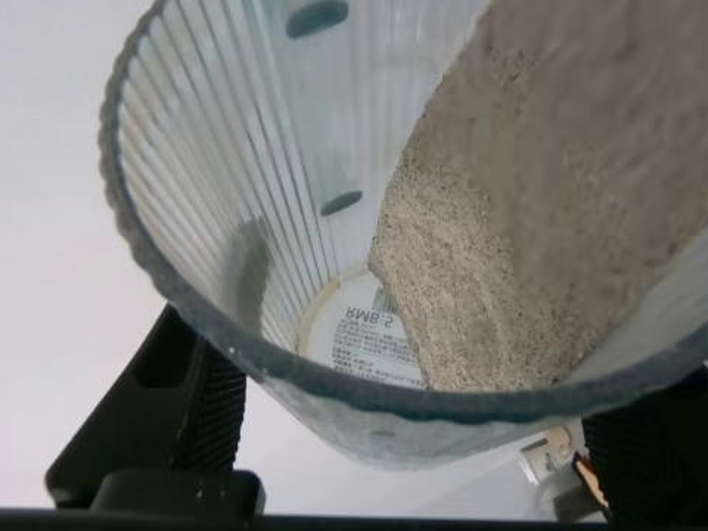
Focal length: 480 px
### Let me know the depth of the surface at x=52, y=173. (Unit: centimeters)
38.1 cm.

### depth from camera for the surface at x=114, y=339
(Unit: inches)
18.3 in.

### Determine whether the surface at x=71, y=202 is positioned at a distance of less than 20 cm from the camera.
No.

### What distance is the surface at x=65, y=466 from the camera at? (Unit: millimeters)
67 mm.

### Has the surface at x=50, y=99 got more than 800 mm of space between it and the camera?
No.

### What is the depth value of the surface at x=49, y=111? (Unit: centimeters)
36.0 cm.

